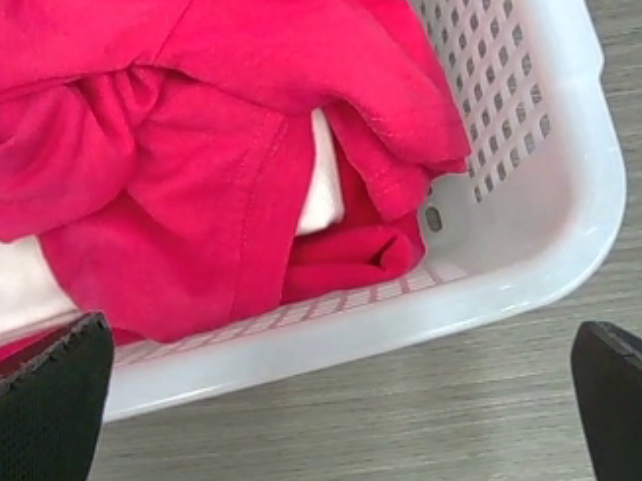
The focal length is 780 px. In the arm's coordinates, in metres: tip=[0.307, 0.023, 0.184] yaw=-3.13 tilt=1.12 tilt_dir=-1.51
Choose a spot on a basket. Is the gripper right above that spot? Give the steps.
Basket: at (518, 229)
Where the gripper would land: (375, 361)
Gap right in the image ~ 0.045 m
Gap up in the image ~ 0.045 m
Image right, in the arm's axes = (cos(yaw), sin(yaw)) = (cos(-3.13), sin(-3.13)) = (-1.000, -0.012)
Image up, in the arm's axes = (-sin(yaw), cos(yaw)) = (0.012, -1.000)
Move = gap right * image right + gap up * image up = 0.045 * (-1.000, -0.012) + 0.045 * (0.012, -1.000) = (-0.044, -0.046) m
New position = tip + move = (0.307, 0.023) + (-0.044, -0.046) = (0.263, -0.023) m
Distance to move = sqrt((-0.044)**2 + (-0.046)**2) = 0.064 m
Lined up (within 0.02 m)? 0.064 >= 0.02, so no
